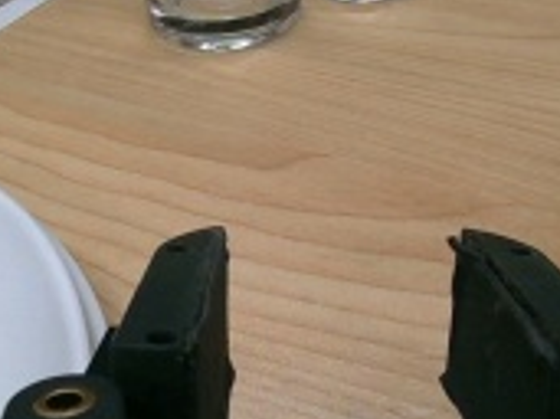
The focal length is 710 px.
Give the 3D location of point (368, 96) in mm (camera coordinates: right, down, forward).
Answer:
(28, -35, 228)

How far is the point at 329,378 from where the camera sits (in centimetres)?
14.7

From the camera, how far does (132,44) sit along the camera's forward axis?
0.264m

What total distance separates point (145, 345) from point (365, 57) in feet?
0.630

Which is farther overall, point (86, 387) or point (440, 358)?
point (440, 358)

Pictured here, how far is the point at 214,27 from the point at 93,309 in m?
0.136

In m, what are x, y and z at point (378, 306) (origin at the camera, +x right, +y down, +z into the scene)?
(0.022, 0.022, 0.161)

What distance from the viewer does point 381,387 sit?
0.473 ft

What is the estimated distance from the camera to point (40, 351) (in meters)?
0.137

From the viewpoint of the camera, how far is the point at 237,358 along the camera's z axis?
0.152 metres

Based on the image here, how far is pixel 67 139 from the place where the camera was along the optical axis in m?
0.220

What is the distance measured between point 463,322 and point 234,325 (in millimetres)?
75

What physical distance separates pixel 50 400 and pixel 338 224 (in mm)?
121

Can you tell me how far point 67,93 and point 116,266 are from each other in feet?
0.293

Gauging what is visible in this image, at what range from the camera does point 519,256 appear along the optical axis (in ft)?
0.291

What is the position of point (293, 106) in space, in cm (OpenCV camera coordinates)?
(0.4, -3.2, 22.6)

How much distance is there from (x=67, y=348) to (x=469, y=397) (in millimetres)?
70

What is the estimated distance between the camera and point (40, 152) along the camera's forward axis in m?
0.216

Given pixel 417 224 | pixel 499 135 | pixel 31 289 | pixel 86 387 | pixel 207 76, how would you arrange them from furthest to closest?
pixel 207 76, pixel 499 135, pixel 417 224, pixel 31 289, pixel 86 387

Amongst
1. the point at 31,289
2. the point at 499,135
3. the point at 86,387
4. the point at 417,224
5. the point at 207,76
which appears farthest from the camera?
the point at 207,76

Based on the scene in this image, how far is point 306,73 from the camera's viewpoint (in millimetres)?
241

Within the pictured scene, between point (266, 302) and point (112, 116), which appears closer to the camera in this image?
point (266, 302)

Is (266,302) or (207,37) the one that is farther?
(207,37)
